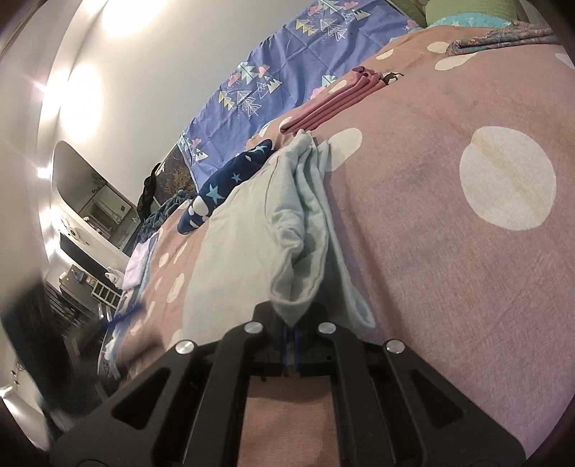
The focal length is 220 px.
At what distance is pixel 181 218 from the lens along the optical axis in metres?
0.680

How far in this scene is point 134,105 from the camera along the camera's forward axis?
3.833ft

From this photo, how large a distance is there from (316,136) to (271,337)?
0.290 m

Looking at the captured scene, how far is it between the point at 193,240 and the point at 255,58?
99.0cm

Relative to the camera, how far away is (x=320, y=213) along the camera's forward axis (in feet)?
0.502

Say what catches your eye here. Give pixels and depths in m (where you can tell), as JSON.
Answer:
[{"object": "garment", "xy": [248, 234]}, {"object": "bed", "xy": [449, 251], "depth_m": 0.089}]

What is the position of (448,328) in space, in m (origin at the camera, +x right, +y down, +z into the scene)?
(0.070, 0.044, 0.070)

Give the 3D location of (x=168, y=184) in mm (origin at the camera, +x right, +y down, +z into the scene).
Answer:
(-844, -299, 1375)

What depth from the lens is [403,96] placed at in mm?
192

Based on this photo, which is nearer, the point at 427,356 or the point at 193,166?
the point at 427,356

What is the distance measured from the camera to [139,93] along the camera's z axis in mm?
1110

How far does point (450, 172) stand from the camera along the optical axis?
10.7cm

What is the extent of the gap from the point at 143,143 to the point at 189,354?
185.5 centimetres

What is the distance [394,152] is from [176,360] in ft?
0.617

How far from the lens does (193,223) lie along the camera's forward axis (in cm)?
66.7

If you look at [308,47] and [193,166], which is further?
[193,166]

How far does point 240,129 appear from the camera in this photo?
3.495 feet
